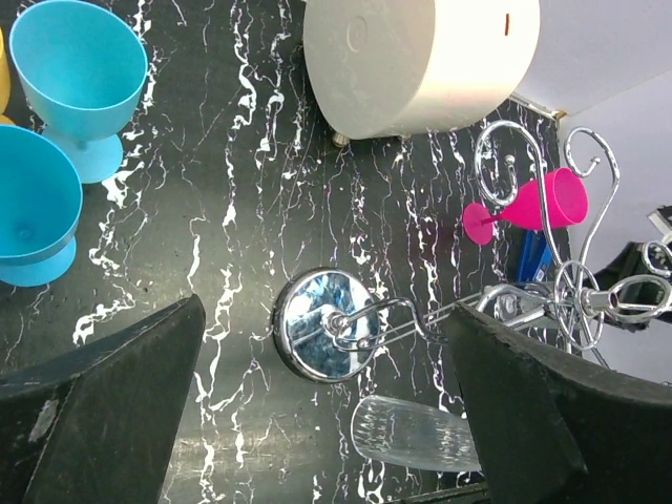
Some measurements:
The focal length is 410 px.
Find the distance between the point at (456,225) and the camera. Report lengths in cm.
68.6 centimeters.
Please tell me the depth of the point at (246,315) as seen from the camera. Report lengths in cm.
47.6 centimeters.
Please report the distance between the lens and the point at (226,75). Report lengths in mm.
522 millimeters.
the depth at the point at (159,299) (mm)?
432 millimeters.
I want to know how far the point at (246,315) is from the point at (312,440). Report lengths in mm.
169 millimeters.
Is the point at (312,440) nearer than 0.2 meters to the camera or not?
No.
